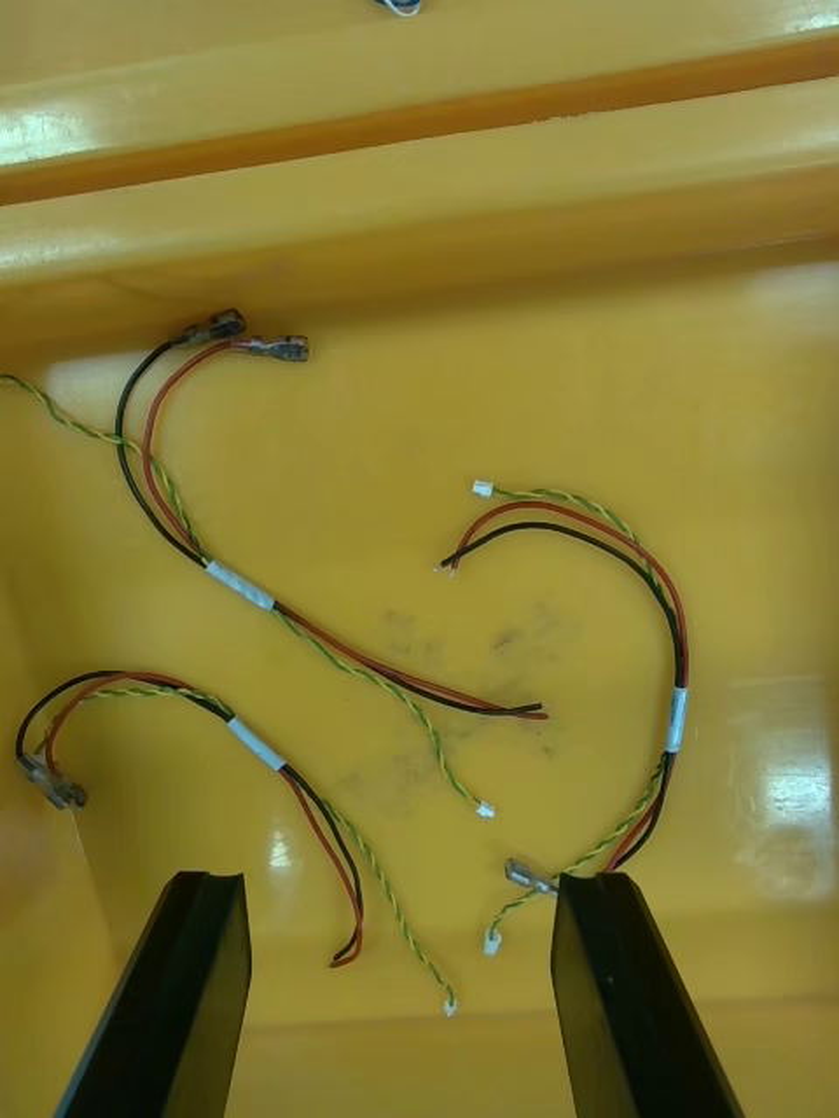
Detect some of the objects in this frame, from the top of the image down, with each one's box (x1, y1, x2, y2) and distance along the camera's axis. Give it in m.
1. yellow plastic bin: [0, 0, 839, 204], 0.130 m
2. yellow plastic bin: [0, 80, 839, 1118], 0.195 m
3. wire harness: [0, 309, 547, 819], 0.216 m
4. wire harness: [439, 480, 689, 956], 0.212 m
5. wire harness: [16, 669, 458, 1017], 0.242 m

